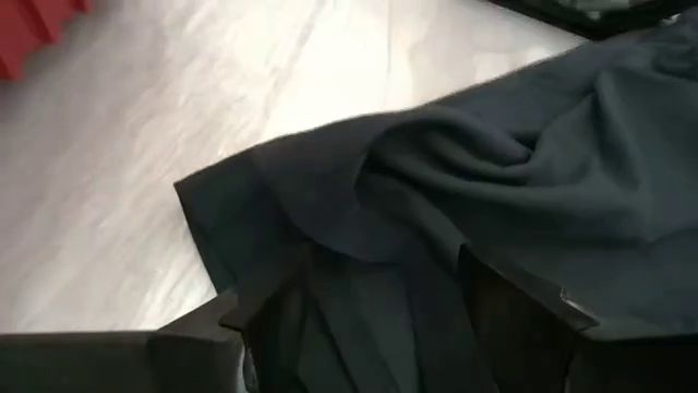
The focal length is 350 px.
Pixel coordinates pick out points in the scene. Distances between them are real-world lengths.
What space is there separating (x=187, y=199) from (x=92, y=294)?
0.055 metres

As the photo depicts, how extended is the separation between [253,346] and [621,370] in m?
0.057

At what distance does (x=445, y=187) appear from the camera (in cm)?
19.6

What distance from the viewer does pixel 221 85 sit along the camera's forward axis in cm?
22.3

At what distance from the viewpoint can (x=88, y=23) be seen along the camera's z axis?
0.738 feet

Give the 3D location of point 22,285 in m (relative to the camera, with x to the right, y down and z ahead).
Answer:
(-0.136, 0.035, 0.144)

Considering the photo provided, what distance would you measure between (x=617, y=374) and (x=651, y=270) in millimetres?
213

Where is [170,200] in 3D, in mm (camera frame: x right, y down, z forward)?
(-92, 0, 178)

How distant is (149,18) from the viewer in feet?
0.783

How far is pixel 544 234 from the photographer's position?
202 mm

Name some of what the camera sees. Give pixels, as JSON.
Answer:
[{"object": "dark cloth", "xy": [492, 197]}]

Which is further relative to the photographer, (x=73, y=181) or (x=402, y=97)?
(x=402, y=97)

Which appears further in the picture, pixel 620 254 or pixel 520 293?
pixel 620 254

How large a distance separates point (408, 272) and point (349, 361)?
52 mm

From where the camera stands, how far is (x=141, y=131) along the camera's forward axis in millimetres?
193

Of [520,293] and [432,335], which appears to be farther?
[432,335]

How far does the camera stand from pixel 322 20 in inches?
11.01

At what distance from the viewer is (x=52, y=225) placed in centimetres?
15.8
